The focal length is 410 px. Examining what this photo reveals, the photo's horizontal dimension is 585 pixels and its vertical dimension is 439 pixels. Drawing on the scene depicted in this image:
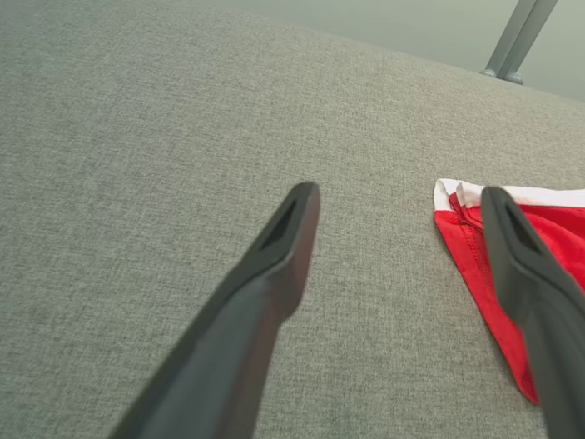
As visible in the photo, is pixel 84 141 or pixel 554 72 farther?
pixel 554 72

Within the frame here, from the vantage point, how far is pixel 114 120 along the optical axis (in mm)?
249

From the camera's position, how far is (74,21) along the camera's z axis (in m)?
0.313

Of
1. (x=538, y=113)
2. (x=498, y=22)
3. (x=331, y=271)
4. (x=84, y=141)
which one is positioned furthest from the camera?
(x=498, y=22)

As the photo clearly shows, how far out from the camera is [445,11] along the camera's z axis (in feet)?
1.922

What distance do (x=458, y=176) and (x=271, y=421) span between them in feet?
0.598

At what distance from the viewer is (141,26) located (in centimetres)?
32.0

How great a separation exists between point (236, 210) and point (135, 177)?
0.054 meters

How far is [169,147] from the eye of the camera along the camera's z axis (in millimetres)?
241

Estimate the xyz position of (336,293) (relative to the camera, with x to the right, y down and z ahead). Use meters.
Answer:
(0.021, 0.035, 0.198)

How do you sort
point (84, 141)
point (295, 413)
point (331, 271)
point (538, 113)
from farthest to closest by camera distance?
point (538, 113) > point (84, 141) > point (331, 271) > point (295, 413)

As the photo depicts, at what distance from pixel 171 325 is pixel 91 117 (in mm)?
136

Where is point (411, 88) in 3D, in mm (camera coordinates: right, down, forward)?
(99, -111, 322)

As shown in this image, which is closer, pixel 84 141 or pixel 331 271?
pixel 331 271

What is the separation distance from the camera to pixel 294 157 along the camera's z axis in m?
0.248

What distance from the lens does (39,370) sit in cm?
17.1

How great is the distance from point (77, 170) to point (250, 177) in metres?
0.083

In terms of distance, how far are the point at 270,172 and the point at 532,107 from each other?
0.878ft

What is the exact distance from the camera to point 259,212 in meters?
0.220

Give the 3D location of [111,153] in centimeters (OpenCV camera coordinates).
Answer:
(-9.3, -3.6, 23.4)

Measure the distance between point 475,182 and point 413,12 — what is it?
1.522ft

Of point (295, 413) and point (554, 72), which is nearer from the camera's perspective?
point (295, 413)

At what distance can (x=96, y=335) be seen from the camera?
179 mm
